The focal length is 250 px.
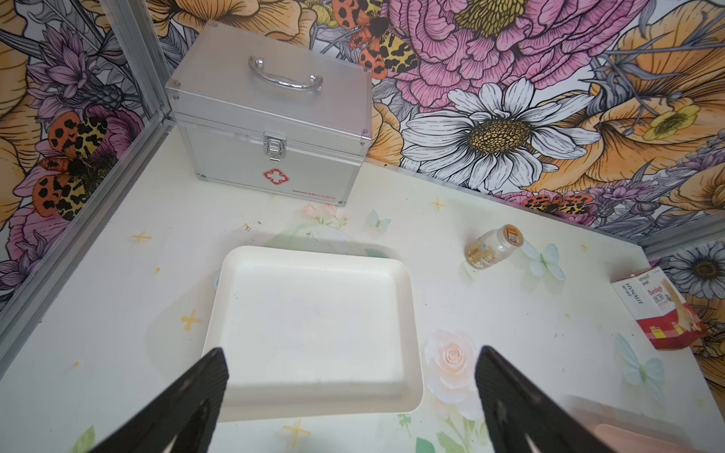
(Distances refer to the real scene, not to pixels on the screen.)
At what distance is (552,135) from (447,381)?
1.433 feet

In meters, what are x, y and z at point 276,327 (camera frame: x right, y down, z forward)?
(-0.105, 0.137, 0.343)

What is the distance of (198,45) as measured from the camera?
33.4 cm

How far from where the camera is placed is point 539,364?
42.0 cm

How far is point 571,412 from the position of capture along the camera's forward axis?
1.297ft

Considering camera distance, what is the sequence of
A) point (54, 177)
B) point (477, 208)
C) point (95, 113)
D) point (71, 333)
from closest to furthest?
1. point (71, 333)
2. point (54, 177)
3. point (95, 113)
4. point (477, 208)

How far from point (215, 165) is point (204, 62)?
0.13 m

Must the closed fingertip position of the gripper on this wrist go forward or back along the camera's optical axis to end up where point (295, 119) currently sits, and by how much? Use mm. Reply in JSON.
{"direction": "forward", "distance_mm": 226}

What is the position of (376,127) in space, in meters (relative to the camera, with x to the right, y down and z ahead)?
(0.043, -0.170, 0.504)

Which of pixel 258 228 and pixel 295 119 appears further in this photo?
pixel 258 228

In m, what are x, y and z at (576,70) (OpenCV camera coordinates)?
(0.324, -0.204, 0.372)

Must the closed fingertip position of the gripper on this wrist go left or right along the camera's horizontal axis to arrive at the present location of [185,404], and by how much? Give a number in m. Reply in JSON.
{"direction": "left", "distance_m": 0.048}

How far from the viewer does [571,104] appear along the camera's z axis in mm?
412

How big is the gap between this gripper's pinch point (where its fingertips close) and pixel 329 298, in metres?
0.29

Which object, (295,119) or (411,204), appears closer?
(295,119)

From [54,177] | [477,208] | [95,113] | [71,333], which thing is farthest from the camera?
[477,208]

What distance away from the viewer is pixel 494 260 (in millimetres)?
439

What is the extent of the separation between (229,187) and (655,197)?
2.822ft

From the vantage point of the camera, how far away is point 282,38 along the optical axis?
1.308 feet

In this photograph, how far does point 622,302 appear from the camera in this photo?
1.740 ft

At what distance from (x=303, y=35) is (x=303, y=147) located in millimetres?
177

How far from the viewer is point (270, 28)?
1.273 ft

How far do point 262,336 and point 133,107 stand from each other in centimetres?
43.9

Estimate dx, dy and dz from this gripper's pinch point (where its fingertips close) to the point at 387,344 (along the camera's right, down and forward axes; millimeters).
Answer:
(48, 120, 275)

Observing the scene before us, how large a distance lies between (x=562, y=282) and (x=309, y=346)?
20.13 inches

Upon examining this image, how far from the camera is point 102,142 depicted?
398mm

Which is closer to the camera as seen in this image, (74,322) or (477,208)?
(74,322)
